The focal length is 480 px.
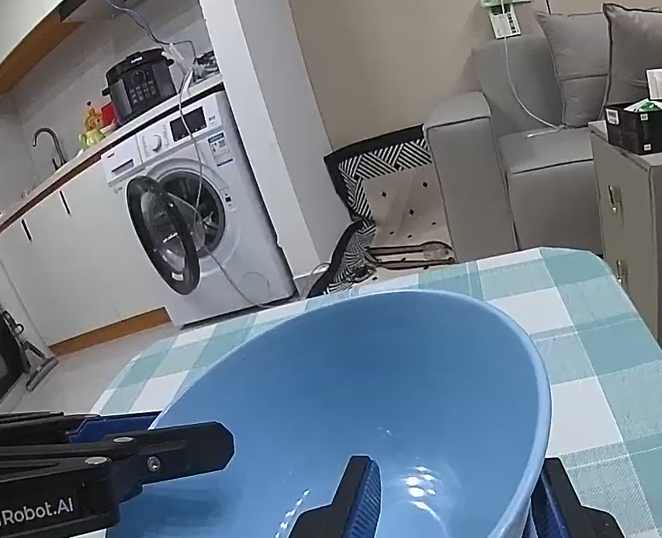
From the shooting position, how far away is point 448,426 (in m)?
0.183

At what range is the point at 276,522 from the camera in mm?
193

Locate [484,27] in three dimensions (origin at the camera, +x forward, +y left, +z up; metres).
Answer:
(1.730, -0.560, 1.031)

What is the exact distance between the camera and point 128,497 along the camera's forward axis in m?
0.135

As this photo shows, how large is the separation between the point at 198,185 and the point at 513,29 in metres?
1.342

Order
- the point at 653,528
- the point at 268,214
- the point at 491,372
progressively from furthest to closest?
the point at 268,214, the point at 653,528, the point at 491,372

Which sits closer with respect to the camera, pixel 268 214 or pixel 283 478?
pixel 283 478

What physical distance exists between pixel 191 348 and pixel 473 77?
66.14 inches

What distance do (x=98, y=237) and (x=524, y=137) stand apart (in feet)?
6.168

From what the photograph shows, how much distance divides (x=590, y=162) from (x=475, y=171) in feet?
1.055

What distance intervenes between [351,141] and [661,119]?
161.5cm

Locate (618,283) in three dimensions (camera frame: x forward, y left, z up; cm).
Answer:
(41.7, -28.5, -0.7)

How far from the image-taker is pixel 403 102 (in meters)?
1.972

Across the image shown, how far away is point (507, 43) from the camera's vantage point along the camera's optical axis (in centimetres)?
161.5

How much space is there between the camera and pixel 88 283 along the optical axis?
88.81 inches

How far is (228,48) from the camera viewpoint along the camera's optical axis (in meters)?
1.524

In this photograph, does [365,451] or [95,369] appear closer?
[365,451]

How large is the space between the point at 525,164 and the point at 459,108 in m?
0.316

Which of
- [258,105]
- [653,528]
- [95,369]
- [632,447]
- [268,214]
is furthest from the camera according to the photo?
[95,369]

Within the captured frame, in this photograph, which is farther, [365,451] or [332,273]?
[332,273]

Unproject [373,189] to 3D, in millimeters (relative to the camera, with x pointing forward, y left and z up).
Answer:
(2169, -185, 364)

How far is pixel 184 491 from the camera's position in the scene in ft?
0.606

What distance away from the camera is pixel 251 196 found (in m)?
1.722
